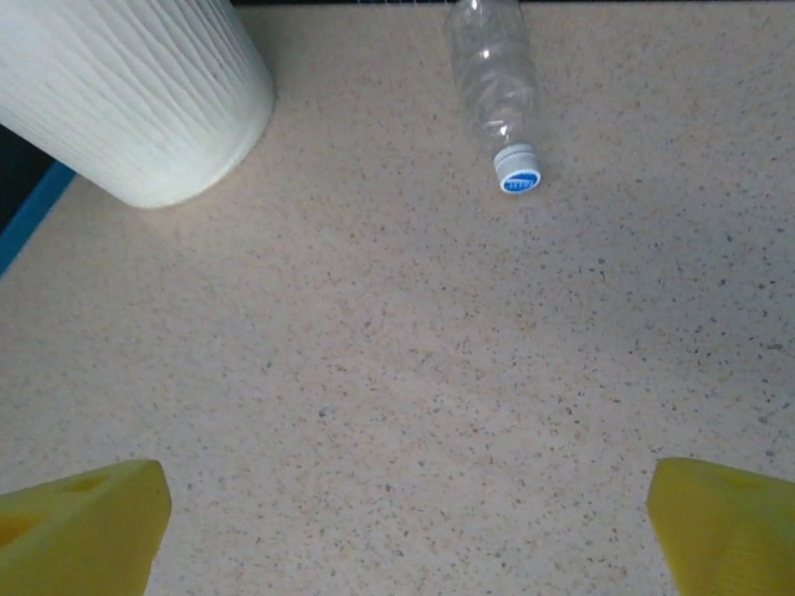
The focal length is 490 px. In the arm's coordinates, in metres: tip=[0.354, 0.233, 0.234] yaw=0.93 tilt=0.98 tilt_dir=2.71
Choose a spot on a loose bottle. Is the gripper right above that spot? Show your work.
Loose bottle: at (496, 75)
Spot straight below the gripper: (520, 535)
Offset right in the image: about 0.026 m (as if seen from straight overhead; perspective puts the point's pixel left of the landing spot)
Offset up in the image: about 0.298 m
Image right, in the arm's axes = (cos(yaw), sin(yaw)) = (cos(0.93), sin(0.93)) = (0.598, 0.802)
Image up, in the arm's axes = (-sin(yaw), cos(yaw)) = (-0.802, 0.598)
Move = offset right * image right + offset up * image up = 0.026 * (0.598, 0.802) + 0.298 * (-0.802, 0.598) = (-0.223, 0.199) m
Goal = tip + move = (0.354, 0.233) + (-0.223, 0.199) = (0.131, 0.432) m
Distance to move = sqrt((-0.223)^2 + 0.199^2) = 0.299 m
Lined up (within 0.02 m)? 0.299 >= 0.02, so no
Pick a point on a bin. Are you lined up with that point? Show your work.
Bin: at (138, 101)
Spot straight below the gripper: (520, 535)
Offset right in the image: about -0.261 m
Offset up in the image: about 0.326 m
Image right, in the arm's axes = (cos(yaw), sin(yaw)) = (cos(0.93), sin(0.93)) = (0.598, 0.802)
Image up, in the arm's axes = (-sin(yaw), cos(yaw)) = (-0.802, 0.598)
Move = offset right * image right + offset up * image up = -0.261 * (0.598, 0.802) + 0.326 * (-0.802, 0.598) = (-0.418, -0.014) m
Goal = tip + move = (0.354, 0.233) + (-0.418, -0.014) = (-0.064, 0.219) m
Distance to move = sqrt((-0.418)^2 + (-0.014)^2) = 0.418 m
Lined up (within 0.02 m)? 0.418 >= 0.02, so no
